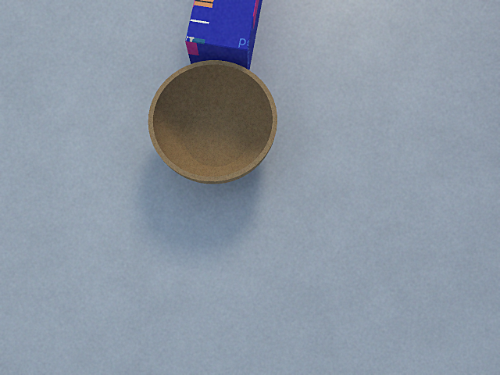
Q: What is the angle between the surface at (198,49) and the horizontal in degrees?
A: 90°
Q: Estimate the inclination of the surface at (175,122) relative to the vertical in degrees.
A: 43°
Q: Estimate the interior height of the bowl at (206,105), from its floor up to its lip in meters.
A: 0.04 m
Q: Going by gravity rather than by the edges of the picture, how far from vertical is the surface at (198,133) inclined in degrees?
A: 90°
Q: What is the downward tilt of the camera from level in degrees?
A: 77°
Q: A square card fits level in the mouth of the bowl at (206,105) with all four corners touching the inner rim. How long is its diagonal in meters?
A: 0.11 m
